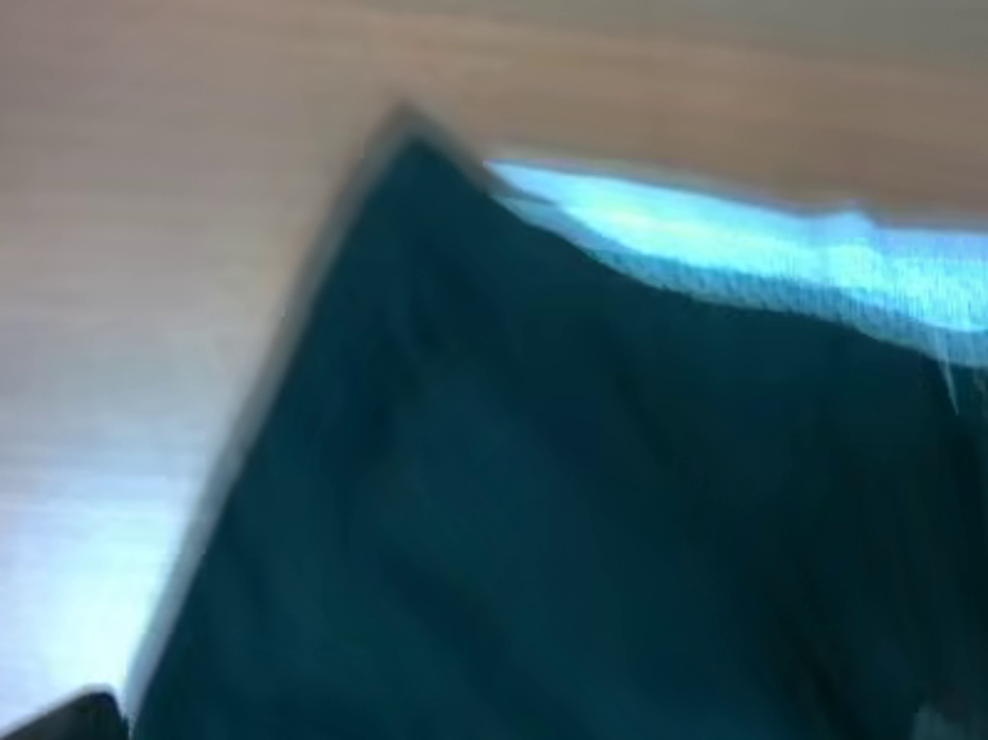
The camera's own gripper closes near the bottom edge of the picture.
Whether the dark fabric at column 635, row 533 is to the gripper's right. Return a boolean. true
Forward distance along the gripper's pointing direction, fingertips to the dark fabric at column 635, row 533? Answer in mm. approx. 170 mm
